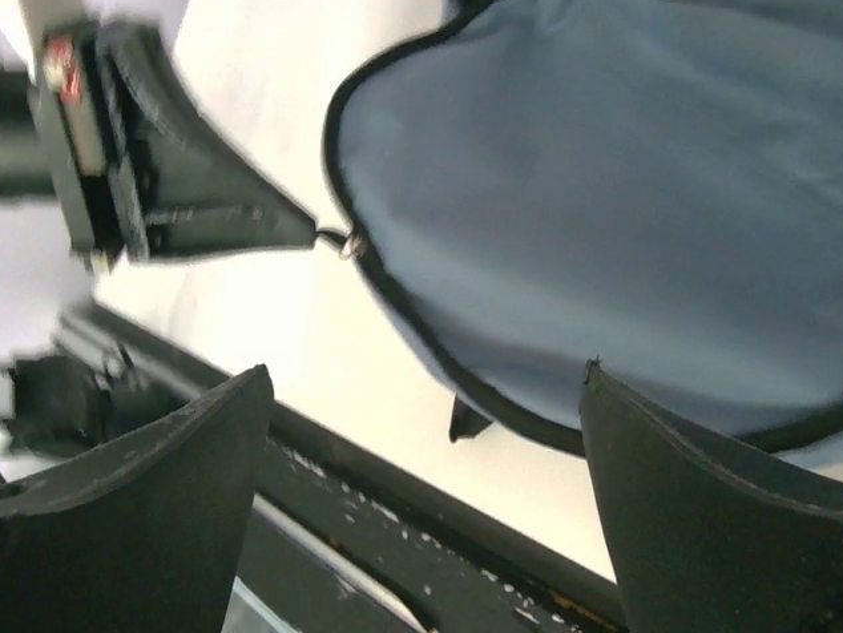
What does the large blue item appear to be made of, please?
Soft fabric
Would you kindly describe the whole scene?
A blue piece of cloth with a dark border lies on a pale, flat surface. Two dark gripper fingers reach in from the bottom of the view, and another dark, pointed device on the left touches the cloth's edge. A dark strip runs along the edge of the surface near the bottom.
I need the distance from the fingertips to the blue fabric seen at (x=686, y=194).
~17.4 cm
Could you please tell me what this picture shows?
It shows a dark-edged blue cloth on a pale surface, with dark gripper parts around it.
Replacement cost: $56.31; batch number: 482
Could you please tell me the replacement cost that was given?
$56.31
